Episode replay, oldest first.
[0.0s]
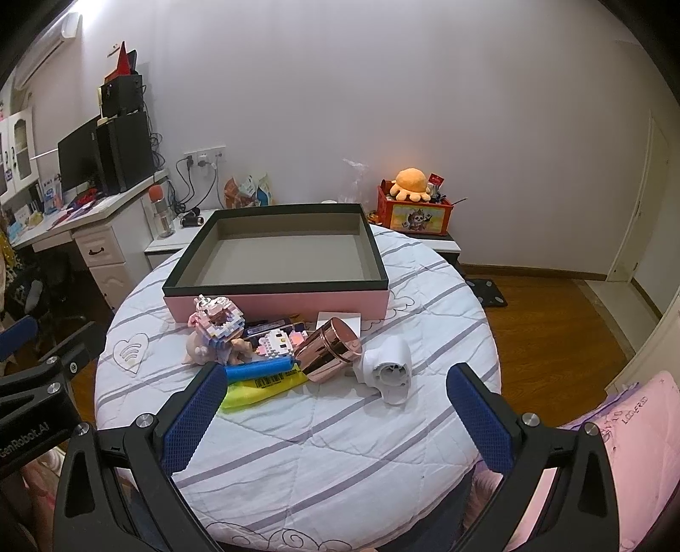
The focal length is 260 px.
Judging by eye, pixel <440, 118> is 1007 mm from the camera.
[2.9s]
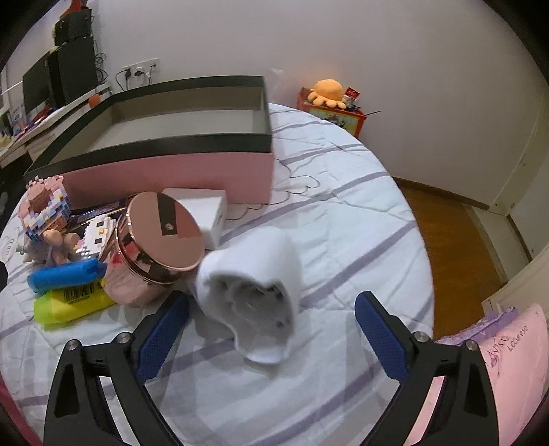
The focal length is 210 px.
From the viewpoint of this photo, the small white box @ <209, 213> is 131 mm away.
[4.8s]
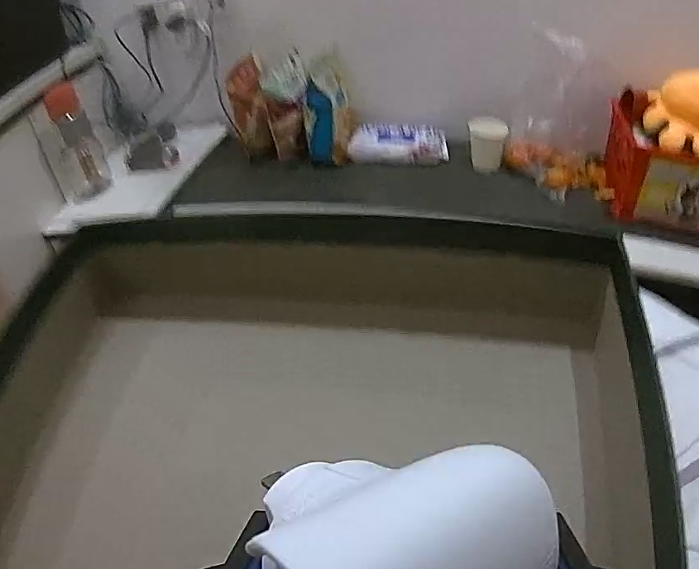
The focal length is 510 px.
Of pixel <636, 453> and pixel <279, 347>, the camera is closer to pixel <636, 453>.
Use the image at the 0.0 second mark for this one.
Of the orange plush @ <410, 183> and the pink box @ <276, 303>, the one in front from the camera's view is the pink box.
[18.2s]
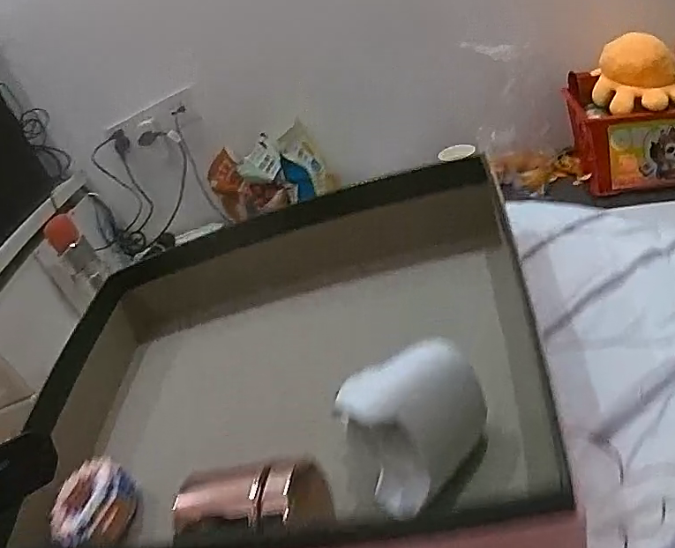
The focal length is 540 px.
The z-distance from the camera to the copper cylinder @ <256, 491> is 180 mm.
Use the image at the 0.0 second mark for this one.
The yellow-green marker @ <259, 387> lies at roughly 236 mm from the camera.
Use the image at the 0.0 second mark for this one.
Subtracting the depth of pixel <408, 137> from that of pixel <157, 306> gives -752 mm.
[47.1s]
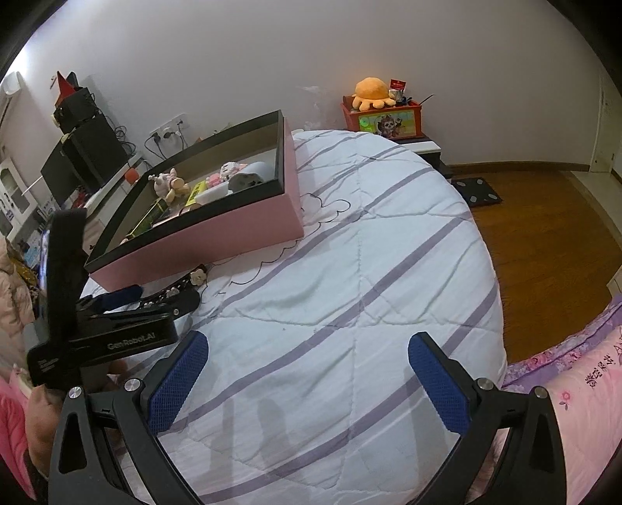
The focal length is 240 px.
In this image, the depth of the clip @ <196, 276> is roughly 203 mm.
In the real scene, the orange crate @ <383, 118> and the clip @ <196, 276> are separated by 978 mm, point to point.
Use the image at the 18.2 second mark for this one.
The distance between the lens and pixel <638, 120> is 830 mm.
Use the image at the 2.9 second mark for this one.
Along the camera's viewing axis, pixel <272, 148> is 134 mm out.
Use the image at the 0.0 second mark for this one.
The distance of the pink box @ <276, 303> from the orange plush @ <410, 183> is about 989 mm.
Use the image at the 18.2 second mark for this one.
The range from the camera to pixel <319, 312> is 337 mm.
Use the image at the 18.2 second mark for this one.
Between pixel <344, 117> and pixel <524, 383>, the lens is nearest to pixel <524, 383>.
